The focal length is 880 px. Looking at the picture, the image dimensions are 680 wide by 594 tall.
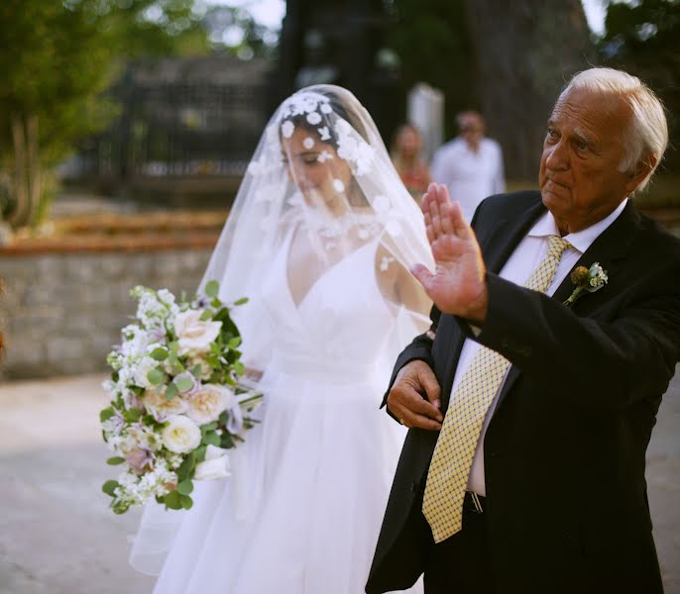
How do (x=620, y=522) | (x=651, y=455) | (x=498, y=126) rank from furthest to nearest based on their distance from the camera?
1. (x=498, y=126)
2. (x=651, y=455)
3. (x=620, y=522)

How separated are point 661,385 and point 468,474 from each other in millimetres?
539

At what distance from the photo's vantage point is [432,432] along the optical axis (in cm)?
236

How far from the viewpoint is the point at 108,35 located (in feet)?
29.1

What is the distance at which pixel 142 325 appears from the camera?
3281 mm

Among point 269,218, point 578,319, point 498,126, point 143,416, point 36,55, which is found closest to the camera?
point 578,319

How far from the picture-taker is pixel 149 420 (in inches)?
117

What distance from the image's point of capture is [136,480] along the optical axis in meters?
2.97

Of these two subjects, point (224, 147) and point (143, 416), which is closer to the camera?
point (143, 416)

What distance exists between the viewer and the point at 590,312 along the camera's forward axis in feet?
6.64

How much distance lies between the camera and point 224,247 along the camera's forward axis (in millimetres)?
3865

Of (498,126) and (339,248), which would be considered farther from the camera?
(498,126)

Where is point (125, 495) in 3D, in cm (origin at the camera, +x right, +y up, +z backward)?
(-73, -67, -297)

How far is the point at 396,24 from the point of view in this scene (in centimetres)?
1955

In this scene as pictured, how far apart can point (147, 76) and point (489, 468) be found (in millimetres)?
20232

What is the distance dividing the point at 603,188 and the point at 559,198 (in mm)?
103

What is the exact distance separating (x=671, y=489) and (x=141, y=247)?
492cm

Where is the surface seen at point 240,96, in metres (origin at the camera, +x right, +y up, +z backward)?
(-1.68, 3.38, -14.73)

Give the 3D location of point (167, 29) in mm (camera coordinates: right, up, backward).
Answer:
(-6888, 10678, -34875)

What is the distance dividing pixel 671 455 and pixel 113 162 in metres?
12.0

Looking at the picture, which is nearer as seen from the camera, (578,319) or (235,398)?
(578,319)

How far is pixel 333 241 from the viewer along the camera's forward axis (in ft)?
11.2

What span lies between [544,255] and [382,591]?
3.33ft
